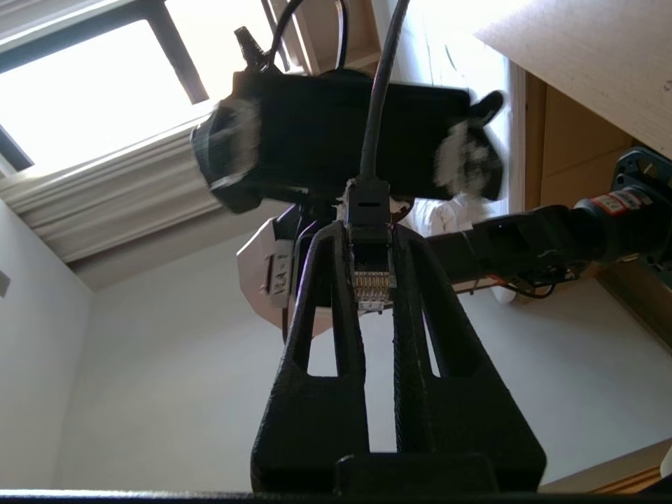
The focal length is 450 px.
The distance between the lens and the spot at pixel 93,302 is 289 centimetres.
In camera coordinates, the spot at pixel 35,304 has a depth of 237 centimetres.
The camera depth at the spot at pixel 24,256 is 245 centimetres.
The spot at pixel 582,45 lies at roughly 50 centimetres from the camera.
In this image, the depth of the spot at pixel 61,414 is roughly 224 centimetres.
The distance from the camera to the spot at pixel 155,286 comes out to 283 centimetres.
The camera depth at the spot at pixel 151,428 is 208 centimetres.
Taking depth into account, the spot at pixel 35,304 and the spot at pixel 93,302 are 52 centimetres apart.
